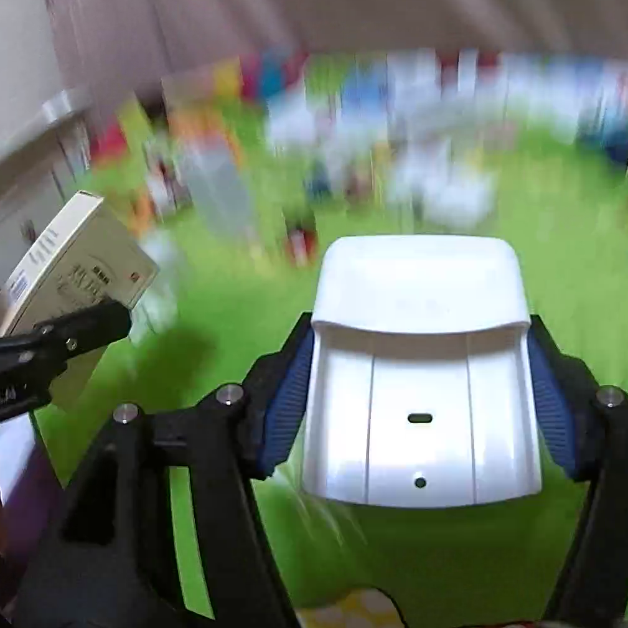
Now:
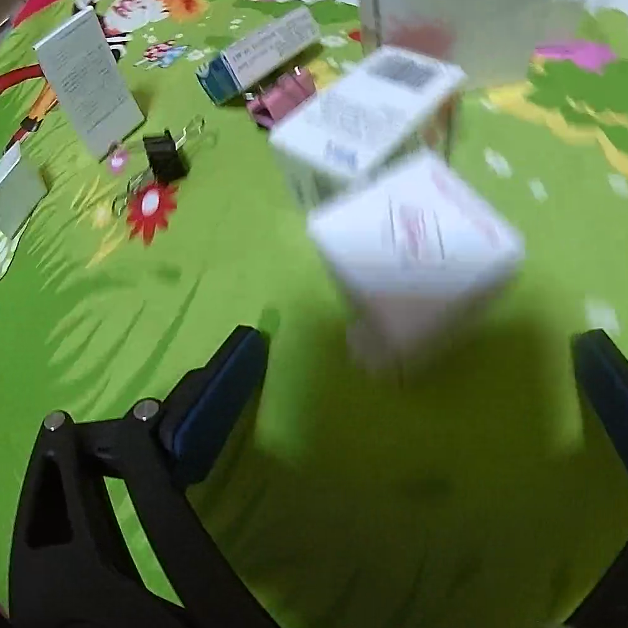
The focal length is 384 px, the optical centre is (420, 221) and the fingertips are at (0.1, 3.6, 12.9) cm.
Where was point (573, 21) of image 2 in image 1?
[492, 109]
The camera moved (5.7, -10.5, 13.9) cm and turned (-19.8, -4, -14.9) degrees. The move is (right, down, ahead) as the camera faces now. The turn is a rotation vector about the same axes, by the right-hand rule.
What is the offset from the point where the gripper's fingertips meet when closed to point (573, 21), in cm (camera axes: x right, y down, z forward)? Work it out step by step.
Match in image 1: (492, 109)
Lens distortion: too large to triangulate
Estimated depth ≈ 21.5 cm
Right of the camera ≈ 10.2 cm
Down from the camera ≈ -13.3 cm
Offset = (right, down, depth) - fingertips = (10.2, -13.3, 21.5) - (0.1, 3.6, 12.9) = (10.1, -16.9, 8.6) cm
Is that point where the fingertips would close? no
